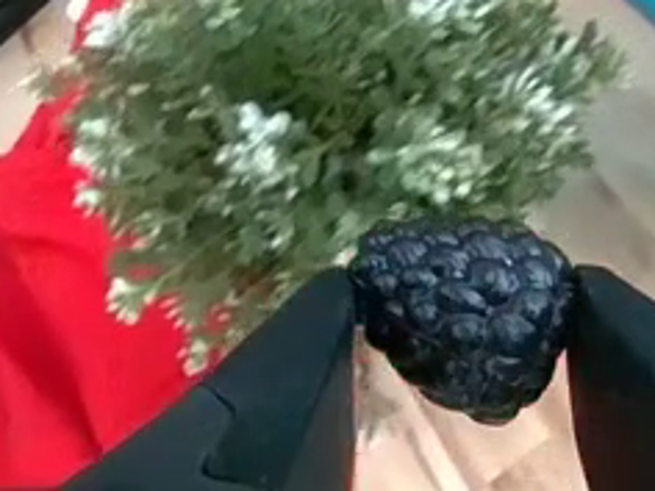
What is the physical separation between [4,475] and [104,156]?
0.309m

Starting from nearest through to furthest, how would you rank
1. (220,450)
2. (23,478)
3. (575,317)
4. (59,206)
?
(220,450)
(575,317)
(23,478)
(59,206)

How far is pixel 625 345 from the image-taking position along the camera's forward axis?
0.270 feet

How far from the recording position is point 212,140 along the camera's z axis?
0.902 ft

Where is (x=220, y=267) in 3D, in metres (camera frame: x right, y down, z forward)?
(-0.034, 0.006, 0.299)

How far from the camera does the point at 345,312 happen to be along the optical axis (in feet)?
0.305

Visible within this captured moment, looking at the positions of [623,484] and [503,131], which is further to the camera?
[503,131]

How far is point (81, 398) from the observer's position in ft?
1.681

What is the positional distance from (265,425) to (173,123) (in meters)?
0.220

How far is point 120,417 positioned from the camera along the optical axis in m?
0.492

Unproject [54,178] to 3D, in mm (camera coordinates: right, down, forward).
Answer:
(-169, -43, 571)

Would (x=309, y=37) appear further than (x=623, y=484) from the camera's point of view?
Yes

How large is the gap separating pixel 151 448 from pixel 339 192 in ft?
0.697

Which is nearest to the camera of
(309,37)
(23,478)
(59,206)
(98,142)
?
(309,37)

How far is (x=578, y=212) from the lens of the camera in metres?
0.411

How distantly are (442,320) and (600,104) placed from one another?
35.3 cm

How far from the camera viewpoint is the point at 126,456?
0.217 feet

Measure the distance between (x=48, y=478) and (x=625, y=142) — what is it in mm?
343

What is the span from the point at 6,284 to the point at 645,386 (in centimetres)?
55.9

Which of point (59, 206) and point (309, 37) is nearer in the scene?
point (309, 37)

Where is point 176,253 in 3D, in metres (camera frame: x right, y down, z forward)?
(-0.049, 0.002, 0.300)

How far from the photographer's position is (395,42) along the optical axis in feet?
0.868

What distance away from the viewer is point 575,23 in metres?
0.446
